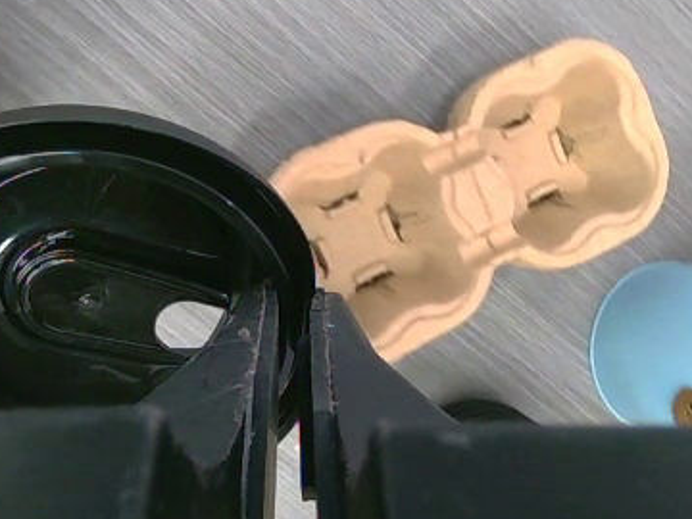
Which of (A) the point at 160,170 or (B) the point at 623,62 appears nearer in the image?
(A) the point at 160,170

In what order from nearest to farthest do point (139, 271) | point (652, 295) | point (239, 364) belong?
point (239, 364)
point (139, 271)
point (652, 295)

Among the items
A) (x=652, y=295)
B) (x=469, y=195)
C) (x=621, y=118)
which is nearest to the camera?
(x=469, y=195)

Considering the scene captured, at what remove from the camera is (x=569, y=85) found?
1.285 feet

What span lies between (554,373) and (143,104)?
0.281 m

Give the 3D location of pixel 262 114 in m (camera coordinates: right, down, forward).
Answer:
(-0.045, -0.078, 0.399)

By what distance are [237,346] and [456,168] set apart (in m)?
0.271

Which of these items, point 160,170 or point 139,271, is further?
point 139,271

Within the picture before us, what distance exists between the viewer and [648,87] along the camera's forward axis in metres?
0.465

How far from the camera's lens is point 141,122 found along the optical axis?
122mm

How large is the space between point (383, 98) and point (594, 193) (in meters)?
0.126

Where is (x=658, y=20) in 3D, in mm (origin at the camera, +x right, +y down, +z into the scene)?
(194, -149, 465)

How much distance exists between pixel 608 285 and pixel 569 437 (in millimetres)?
452

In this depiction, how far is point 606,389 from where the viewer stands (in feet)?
1.491

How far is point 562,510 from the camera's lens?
0.033m

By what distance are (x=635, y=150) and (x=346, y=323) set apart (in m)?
0.318

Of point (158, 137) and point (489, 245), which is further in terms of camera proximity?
point (489, 245)

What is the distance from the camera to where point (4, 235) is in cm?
13.5

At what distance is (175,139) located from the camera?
12.3 cm

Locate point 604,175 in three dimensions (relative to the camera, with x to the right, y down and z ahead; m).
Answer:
(0.140, -0.046, 0.413)

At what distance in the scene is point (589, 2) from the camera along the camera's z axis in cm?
45.1

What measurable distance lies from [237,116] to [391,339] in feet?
0.470

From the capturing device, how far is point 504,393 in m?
0.446
